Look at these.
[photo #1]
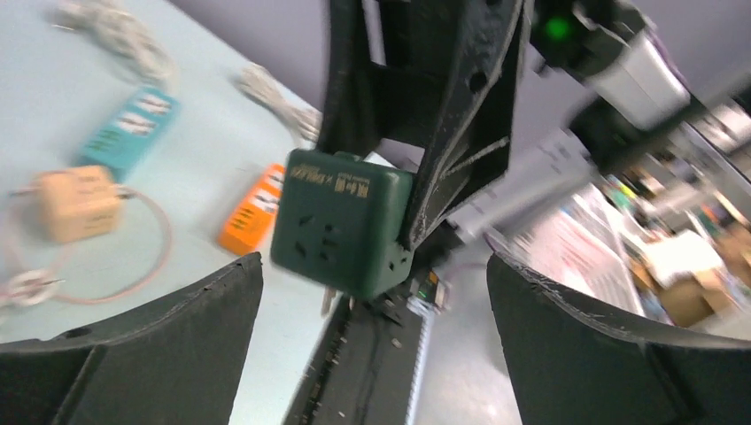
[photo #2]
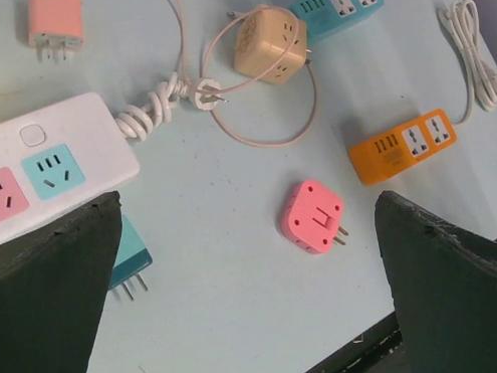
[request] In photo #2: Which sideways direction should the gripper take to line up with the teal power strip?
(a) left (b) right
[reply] b
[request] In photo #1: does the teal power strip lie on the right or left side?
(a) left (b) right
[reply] a
